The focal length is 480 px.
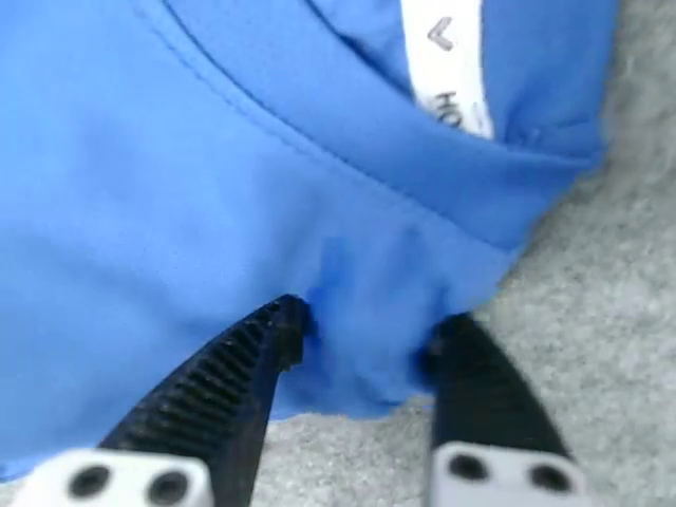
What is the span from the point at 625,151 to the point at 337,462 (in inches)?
4.44

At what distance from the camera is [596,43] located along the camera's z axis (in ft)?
0.297

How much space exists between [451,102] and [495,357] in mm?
54

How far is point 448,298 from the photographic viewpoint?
113 mm

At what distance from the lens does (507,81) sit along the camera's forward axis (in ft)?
0.312

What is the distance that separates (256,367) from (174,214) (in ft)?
0.158

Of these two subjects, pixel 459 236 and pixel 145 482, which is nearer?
pixel 145 482

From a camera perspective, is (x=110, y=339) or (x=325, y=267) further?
(x=110, y=339)

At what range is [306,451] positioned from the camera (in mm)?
145

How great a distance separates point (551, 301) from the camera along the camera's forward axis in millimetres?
116

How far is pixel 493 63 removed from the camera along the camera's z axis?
0.094 m

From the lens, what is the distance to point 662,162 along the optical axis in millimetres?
100

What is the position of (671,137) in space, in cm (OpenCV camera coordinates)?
(6.9, -2.3, 9.8)

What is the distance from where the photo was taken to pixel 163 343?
0.463 ft

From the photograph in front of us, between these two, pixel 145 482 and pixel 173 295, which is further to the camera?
pixel 173 295

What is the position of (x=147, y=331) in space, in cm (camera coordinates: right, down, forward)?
(-5.4, 2.4, 14.1)

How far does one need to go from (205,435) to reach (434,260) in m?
0.061
